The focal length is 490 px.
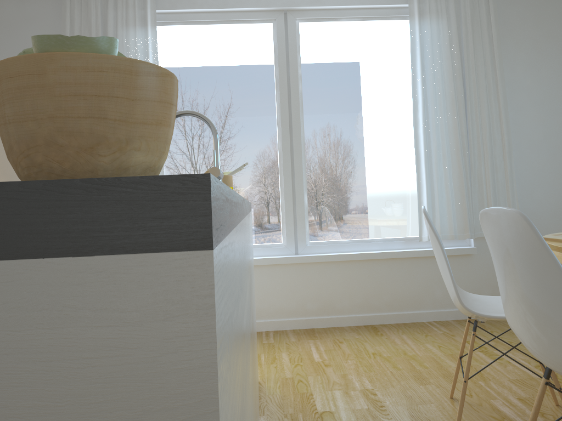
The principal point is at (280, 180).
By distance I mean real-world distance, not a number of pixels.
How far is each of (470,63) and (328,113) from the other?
1.15 meters

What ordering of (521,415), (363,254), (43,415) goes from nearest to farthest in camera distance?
(43,415) → (521,415) → (363,254)

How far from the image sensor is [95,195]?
25 centimetres

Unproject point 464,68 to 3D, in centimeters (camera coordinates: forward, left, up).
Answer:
(376, -142, 86)

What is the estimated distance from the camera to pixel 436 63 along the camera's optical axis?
372 centimetres

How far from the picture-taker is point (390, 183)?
151 inches

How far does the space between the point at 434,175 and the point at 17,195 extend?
12.0 feet

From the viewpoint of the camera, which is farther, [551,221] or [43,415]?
[551,221]

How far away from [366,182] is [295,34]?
1293 millimetres

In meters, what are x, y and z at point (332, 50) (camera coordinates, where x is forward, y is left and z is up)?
(3.86, -0.41, 1.03)

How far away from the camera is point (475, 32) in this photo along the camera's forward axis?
149 inches

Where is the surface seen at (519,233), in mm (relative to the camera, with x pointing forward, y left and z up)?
(1237, -607, -136)

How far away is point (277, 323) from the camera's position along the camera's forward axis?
11.9 feet

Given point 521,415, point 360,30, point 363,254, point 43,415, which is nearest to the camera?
point 43,415

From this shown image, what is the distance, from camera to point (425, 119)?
3.71 meters

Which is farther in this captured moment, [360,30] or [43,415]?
[360,30]

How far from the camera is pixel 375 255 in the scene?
3648 millimetres

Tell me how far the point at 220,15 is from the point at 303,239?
186cm

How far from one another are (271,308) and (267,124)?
1.41 m

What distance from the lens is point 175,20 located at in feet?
12.4

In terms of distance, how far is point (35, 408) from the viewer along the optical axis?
242 millimetres

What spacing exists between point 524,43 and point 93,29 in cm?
333
